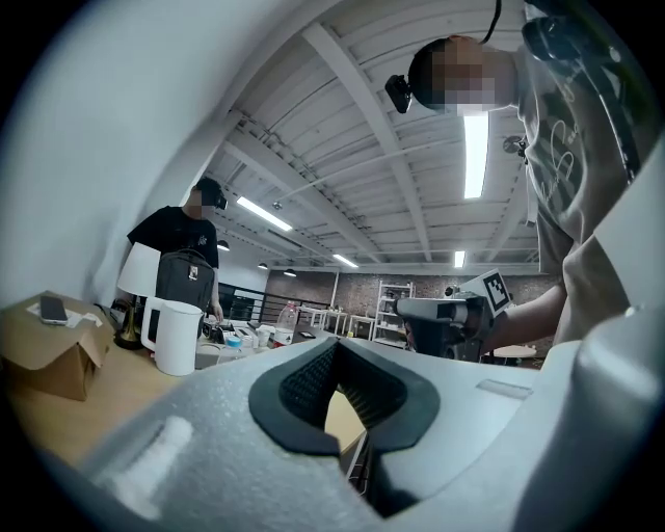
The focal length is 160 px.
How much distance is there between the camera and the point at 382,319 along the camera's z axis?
14.853 ft

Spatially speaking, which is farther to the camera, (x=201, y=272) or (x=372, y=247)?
(x=372, y=247)

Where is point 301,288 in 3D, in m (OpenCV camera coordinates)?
(-1.239, 1.074, 5.869)

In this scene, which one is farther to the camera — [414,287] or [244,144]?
[414,287]

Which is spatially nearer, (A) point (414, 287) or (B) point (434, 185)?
(B) point (434, 185)

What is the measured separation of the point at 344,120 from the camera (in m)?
1.449

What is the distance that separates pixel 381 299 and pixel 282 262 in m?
3.862

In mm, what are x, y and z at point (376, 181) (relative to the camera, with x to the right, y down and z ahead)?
(679, -1268, 2303)

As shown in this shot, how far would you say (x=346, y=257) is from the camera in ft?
16.764

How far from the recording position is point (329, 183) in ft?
8.387

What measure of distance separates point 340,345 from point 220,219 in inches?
231.74

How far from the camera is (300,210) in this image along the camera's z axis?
11.522 feet

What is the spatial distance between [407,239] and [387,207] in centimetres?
140.6

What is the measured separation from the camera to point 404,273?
15.434 feet

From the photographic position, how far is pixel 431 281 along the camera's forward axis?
14.167ft

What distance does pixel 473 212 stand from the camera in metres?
2.239

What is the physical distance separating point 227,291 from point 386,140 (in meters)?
4.090
